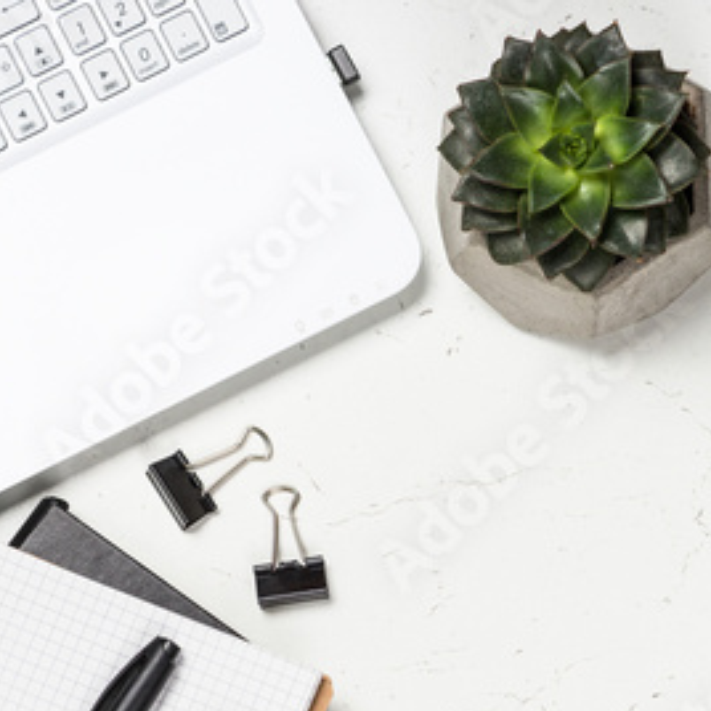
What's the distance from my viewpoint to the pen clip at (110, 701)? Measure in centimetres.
79.1 centimeters
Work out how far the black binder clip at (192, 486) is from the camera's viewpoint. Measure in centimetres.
82.2 centimeters
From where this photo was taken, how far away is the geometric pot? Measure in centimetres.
77.2 centimeters
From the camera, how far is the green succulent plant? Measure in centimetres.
74.1 centimeters
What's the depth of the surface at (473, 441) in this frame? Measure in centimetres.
83.1 centimeters
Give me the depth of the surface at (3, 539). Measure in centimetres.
82.1 centimeters
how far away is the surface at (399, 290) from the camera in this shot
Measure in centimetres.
81.0 centimeters
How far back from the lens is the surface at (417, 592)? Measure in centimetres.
82.6 centimeters
